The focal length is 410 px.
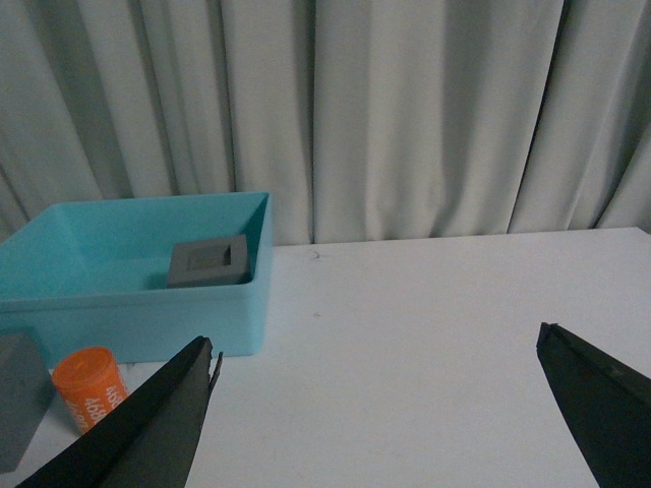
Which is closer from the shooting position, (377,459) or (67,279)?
(377,459)

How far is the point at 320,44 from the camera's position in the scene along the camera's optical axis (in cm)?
48.4

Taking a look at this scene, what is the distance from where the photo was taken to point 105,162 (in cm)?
58.0

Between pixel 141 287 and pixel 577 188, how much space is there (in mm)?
676

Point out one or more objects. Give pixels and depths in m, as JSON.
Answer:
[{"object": "cylinder", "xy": [89, 385], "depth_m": 0.324}]

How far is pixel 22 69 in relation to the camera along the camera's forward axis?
0.493 metres

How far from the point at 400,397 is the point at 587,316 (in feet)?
0.900

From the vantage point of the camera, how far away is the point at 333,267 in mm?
600

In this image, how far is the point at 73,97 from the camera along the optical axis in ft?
1.744

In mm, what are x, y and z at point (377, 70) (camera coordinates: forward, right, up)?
(506, 65, 224)

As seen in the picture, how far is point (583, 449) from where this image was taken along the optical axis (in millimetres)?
87

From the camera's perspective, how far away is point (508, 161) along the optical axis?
1.963ft

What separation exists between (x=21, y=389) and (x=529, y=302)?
1.855 ft

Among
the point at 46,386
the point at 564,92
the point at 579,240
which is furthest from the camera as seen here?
the point at 579,240

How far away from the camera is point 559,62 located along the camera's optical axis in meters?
0.523

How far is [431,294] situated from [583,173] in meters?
0.318

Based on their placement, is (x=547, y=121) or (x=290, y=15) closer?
(x=290, y=15)

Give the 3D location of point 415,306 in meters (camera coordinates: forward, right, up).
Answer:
(0.521, 0.115, -0.074)
